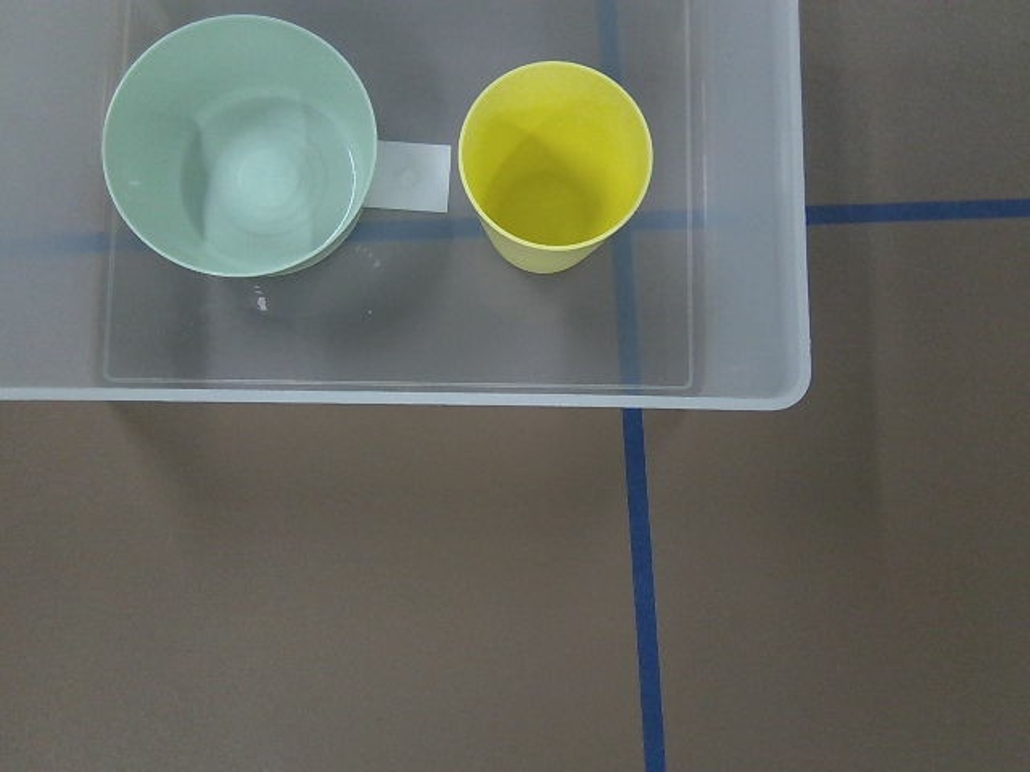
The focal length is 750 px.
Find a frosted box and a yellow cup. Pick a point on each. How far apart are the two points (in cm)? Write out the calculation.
Frosted box: at (403, 394), depth ≈ 26.8 cm
Yellow cup: at (556, 161), depth ≈ 36.2 cm
Gap in the image plane ≈ 12.7 cm
Depth gap = 36.2 - 26.8 = 9.4 cm
Total distance = sqrt(gap in the image plane^2 + depth gap^2) = sqrt(12.7^2 + 9.4^2) = 15.8 cm
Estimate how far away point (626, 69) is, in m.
0.39
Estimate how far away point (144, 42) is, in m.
0.38
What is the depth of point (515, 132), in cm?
33.7
